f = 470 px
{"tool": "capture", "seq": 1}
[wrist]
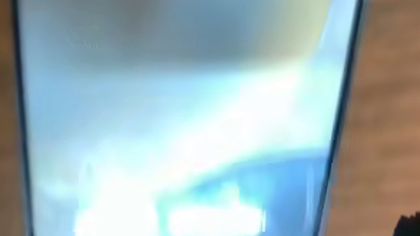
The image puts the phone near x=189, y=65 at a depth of 9.9 cm.
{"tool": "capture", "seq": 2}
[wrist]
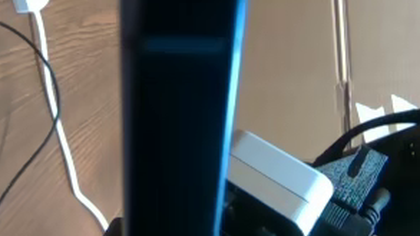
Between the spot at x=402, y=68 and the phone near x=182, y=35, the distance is 102.3 cm.
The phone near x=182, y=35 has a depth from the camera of 4.1 cm.
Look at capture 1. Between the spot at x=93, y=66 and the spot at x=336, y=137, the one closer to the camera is the spot at x=93, y=66.
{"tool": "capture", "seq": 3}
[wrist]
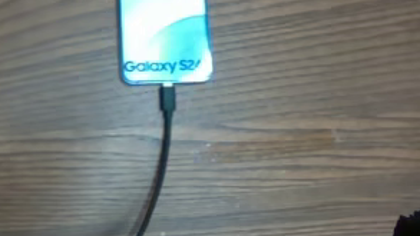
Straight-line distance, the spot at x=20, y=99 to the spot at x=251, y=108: 19.1 cm.
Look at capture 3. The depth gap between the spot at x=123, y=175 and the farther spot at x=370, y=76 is 6.9 cm.
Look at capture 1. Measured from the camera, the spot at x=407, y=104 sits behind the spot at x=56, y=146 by 2.2 cm.
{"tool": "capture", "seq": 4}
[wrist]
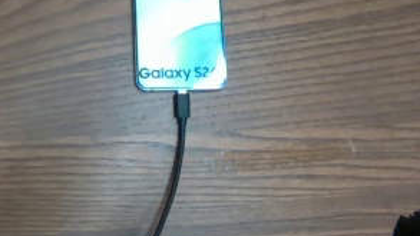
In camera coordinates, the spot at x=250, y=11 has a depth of 41.3 cm.
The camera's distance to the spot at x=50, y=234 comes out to 35.0 cm.
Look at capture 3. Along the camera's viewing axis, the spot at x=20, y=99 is 35.4 cm out.
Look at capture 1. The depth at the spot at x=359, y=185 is 13.4 cm.
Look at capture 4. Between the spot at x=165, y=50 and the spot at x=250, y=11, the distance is 8.8 cm.
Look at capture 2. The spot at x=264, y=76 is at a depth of 103.7 cm.
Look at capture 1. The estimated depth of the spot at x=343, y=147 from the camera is 12.8 cm.
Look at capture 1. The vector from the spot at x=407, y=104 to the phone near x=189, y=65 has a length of 6.1 cm.
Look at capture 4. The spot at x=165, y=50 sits 38.1 cm from the camera.
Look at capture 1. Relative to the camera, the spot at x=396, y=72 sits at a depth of 12.1 cm.
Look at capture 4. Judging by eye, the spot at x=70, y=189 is 35.7 cm from the camera.
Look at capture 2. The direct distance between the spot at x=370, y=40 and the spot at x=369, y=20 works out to 4.1 cm.
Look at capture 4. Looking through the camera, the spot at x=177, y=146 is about 38.2 cm away.
